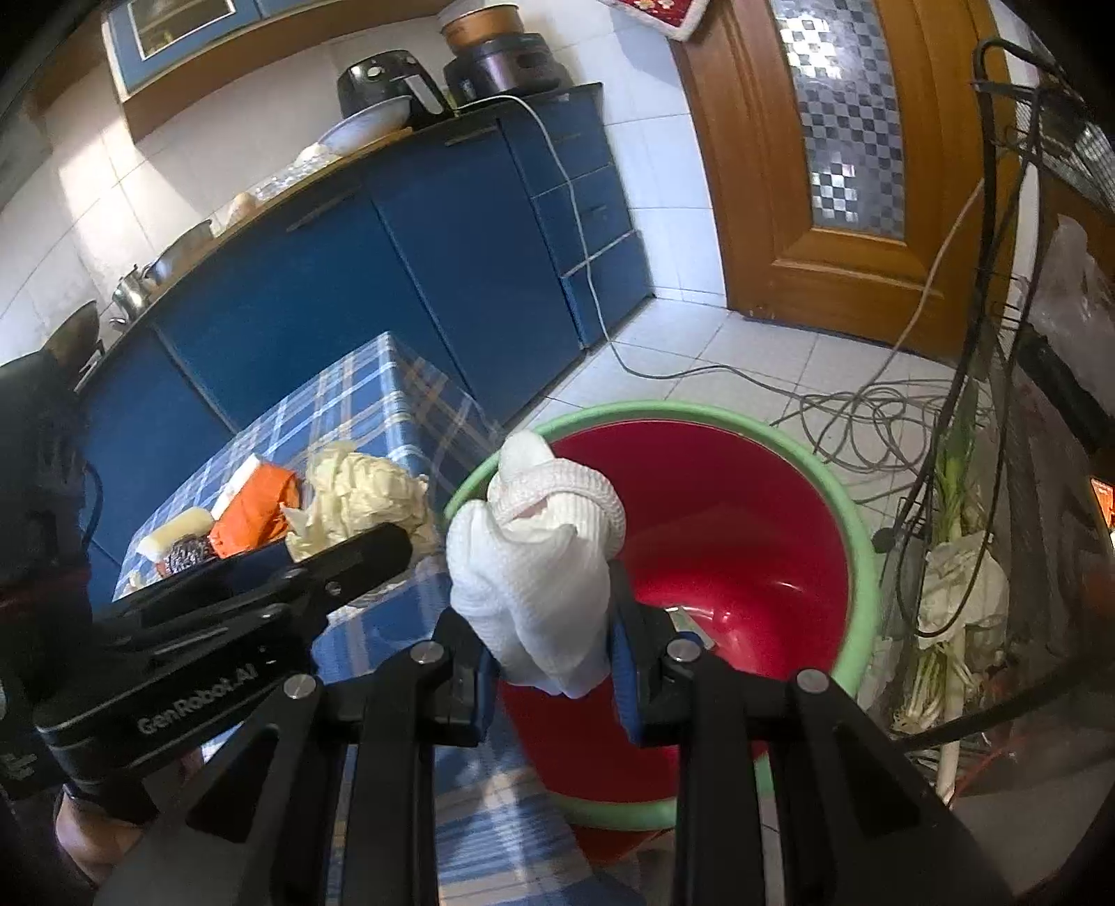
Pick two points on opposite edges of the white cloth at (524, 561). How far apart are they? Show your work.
Real span ~ 3.7 cm
Edge pixels: (446, 552), (607, 571)
Span in pixels = sqrt((607 - 446)**2 + (571 - 552)**2) = 162 px
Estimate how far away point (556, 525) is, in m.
0.099
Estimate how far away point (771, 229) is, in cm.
89.3
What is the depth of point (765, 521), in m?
0.262
